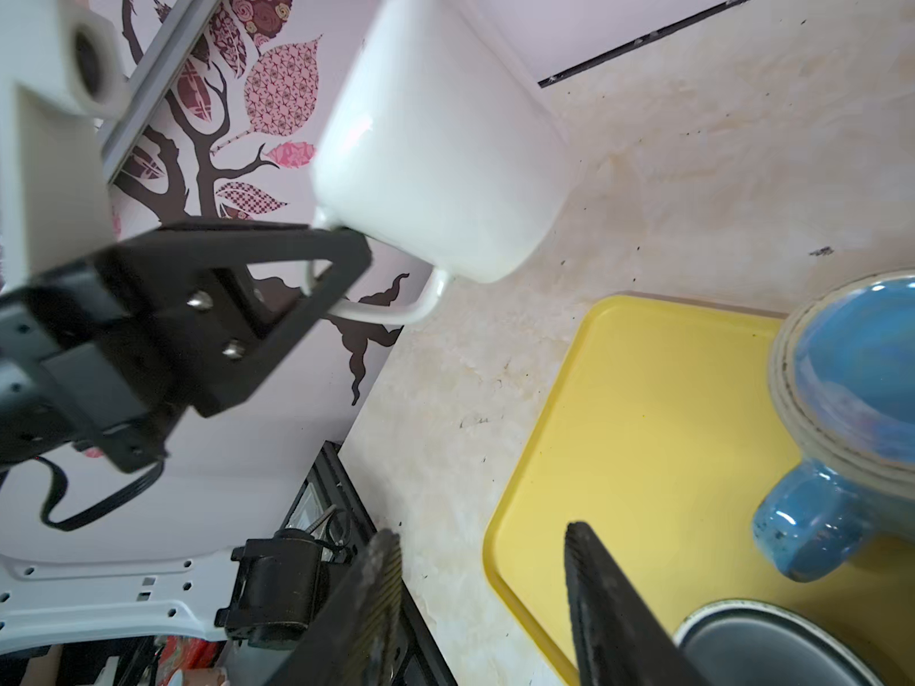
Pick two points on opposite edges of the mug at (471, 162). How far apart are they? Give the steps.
Actual size ≈ 10.1 cm
Edges: (311, 162), (571, 162)
Size in pixels = 571 − 311 = 260 px
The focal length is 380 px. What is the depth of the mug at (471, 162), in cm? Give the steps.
Depth = focal length × actual size / size in pixels = 380 × 10.1 / 260 = 14.8 cm
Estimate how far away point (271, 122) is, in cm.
58.1
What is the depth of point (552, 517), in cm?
32.8
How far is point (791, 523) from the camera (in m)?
0.15
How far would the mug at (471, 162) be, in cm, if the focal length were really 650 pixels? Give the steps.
Depth = focal length × actual size / size in pixels = 650 × 10.1 / 260 = 25.2 cm
